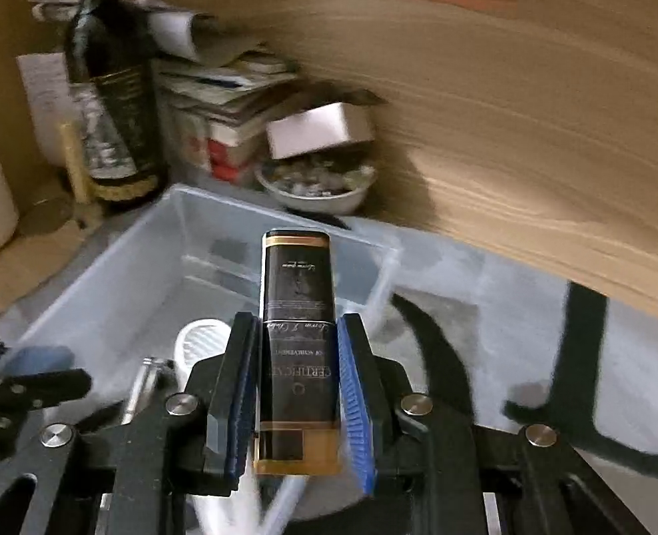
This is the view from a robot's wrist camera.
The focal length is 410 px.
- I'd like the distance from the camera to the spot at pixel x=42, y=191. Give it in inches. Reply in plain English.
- Approximately 16.1 in.
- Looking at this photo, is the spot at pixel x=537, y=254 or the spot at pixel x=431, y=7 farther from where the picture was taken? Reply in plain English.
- Farther: the spot at pixel x=537, y=254
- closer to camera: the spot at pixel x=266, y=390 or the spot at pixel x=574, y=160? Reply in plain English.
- That would be the spot at pixel x=266, y=390.
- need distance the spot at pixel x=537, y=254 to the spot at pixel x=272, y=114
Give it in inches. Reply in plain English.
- approx 11.5 in
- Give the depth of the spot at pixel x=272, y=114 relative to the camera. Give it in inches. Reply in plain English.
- Around 13.8 in.
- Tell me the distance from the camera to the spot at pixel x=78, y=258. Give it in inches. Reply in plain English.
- Roughly 12.3 in.
